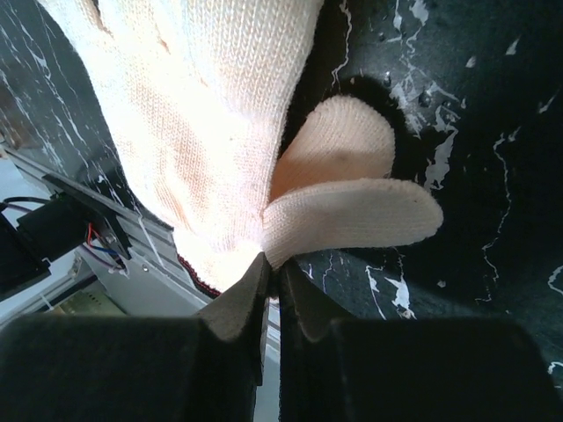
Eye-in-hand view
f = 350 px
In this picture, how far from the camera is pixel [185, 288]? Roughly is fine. 333 millimeters
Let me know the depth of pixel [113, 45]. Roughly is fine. 134 millimeters
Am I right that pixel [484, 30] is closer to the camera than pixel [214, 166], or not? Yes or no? yes
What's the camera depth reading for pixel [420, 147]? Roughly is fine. 98 millimeters
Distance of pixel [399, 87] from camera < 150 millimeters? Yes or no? yes
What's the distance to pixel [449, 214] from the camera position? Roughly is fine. 104 millimeters
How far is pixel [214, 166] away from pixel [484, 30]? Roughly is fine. 98 millimeters
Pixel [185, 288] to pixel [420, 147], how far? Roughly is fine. 285 millimeters
